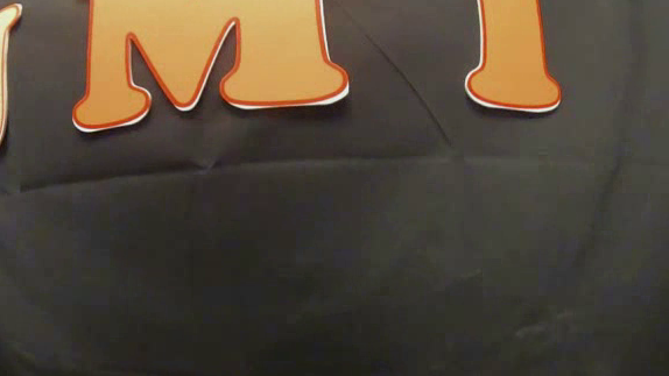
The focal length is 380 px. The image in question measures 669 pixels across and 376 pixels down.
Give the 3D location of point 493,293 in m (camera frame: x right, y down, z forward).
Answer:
(0.240, 0.172, 0.514)

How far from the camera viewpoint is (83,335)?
0.503 m

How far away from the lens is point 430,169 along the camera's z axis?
1.550ft

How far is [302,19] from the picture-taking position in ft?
1.409

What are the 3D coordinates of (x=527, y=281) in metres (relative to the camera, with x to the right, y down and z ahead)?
(0.298, 0.151, 0.517)

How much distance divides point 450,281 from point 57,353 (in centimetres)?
71.1

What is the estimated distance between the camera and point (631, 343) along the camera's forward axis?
1.888 ft

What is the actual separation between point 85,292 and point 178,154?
30.4 centimetres

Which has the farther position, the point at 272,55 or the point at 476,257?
the point at 476,257

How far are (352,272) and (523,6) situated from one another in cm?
51.3

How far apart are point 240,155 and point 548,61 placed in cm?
45.2

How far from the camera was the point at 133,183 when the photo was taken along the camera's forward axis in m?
0.459

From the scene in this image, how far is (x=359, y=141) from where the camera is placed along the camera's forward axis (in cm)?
46.0

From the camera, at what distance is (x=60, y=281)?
48.5cm

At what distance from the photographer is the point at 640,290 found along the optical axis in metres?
0.547

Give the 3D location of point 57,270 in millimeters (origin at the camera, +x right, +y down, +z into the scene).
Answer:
(-444, 129, 482)

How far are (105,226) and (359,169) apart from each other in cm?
36.0

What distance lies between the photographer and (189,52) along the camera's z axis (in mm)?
429

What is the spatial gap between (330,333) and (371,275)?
120mm

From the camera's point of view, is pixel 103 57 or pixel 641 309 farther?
pixel 641 309

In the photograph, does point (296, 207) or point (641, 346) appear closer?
point (296, 207)
